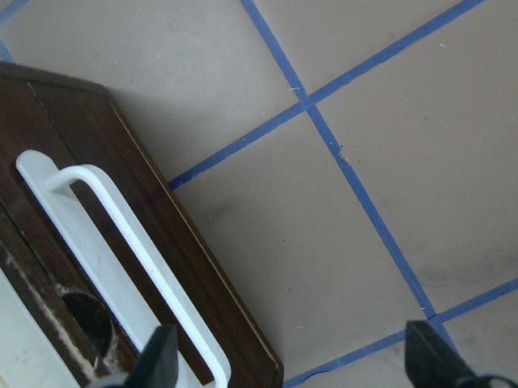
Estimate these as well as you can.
<question>Please report the up or down distance, in the wrist camera image, between the gripper's pointing line and the white handle seen at (x=49, y=182). Reply in plain English.</question>
<answer>Roughly 5.9 centimeters up.</answer>
<question>Tell me which way, left or right, the TCP should go for the white handle seen at (x=49, y=182). Reply in plain English.</question>
<answer>Should be left.</answer>
<question>depth from camera for the white handle seen at (x=49, y=182)
Reply in plain English.</question>
<answer>It's about 21.5 centimeters away.</answer>
